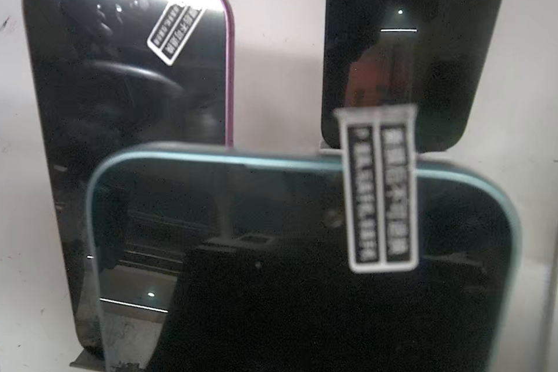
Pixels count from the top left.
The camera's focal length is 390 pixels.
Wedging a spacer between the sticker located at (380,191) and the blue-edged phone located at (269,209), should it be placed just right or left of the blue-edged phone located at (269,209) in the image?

right

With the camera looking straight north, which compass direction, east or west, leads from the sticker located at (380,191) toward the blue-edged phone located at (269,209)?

west

